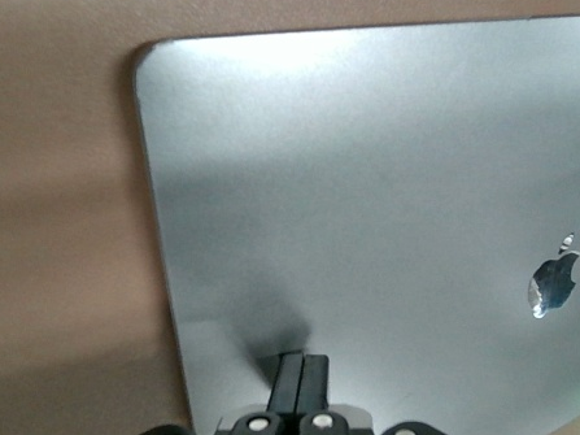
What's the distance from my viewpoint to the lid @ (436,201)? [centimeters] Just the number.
16.8
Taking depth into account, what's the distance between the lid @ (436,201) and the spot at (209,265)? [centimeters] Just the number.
7.9
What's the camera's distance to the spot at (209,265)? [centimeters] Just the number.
14.2
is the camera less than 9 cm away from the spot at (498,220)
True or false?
false
